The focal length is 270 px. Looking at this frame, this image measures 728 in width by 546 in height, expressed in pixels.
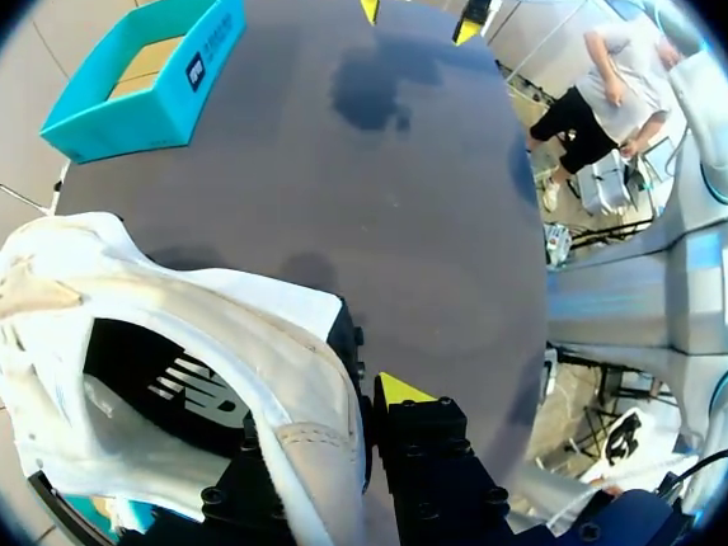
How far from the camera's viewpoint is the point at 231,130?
0.339m

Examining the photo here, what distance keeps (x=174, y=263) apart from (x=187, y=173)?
13.7 centimetres

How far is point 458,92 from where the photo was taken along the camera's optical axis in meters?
0.449

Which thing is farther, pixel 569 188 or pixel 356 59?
pixel 569 188

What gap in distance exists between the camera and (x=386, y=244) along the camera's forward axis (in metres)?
0.368

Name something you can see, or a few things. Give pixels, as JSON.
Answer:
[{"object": "white fabric sneaker", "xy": [141, 342]}]

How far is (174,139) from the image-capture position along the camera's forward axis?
294mm

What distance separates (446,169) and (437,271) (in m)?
0.173

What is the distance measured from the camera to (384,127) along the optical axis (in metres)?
0.394

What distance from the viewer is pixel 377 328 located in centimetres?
35.1

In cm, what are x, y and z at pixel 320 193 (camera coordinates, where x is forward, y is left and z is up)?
(35.7, 5.9, 11.0)

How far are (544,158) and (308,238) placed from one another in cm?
206.3

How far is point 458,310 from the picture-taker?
38.0cm

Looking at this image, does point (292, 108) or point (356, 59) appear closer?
point (292, 108)

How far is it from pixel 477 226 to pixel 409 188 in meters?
0.127

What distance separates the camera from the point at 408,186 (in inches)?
15.25

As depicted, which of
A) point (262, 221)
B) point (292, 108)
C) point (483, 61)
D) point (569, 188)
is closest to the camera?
point (262, 221)

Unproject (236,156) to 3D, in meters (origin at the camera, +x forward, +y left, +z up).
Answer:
(0.337, 0.185, 0.171)
